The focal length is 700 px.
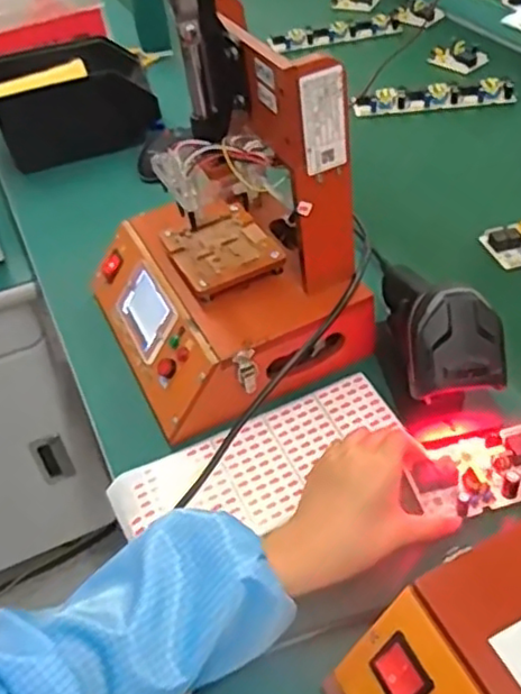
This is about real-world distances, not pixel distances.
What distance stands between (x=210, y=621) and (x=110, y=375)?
61.9cm

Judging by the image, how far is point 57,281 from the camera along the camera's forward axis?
0.979 metres

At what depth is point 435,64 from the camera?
112.6 centimetres

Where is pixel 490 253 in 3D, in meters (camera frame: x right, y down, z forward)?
(0.257, -0.105, 0.776)

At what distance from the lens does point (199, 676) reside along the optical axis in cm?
45.5

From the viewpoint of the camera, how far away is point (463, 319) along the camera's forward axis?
1.743 feet

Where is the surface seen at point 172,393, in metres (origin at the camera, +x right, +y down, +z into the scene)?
(-0.078, 0.040, 0.625)

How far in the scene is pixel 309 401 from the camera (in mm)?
641

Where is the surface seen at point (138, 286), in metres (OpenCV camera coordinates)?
(-0.121, -0.060, 0.700)

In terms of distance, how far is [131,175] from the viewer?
96.0 centimetres

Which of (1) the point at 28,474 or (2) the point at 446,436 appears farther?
(1) the point at 28,474

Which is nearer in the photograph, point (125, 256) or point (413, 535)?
point (413, 535)

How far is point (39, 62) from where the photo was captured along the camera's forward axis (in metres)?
1.028

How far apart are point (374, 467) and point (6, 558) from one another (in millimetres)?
902

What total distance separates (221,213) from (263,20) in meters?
1.311

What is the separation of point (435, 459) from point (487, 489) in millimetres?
47

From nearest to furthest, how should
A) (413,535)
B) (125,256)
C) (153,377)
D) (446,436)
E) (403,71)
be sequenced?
1. (413,535)
2. (446,436)
3. (153,377)
4. (125,256)
5. (403,71)

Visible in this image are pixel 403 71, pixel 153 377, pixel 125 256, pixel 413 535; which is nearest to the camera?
pixel 413 535

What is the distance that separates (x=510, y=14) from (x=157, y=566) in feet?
3.855

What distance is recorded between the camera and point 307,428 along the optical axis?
2.046ft

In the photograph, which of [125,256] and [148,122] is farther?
[148,122]

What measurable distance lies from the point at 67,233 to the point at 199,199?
438mm

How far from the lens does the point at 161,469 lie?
614 mm
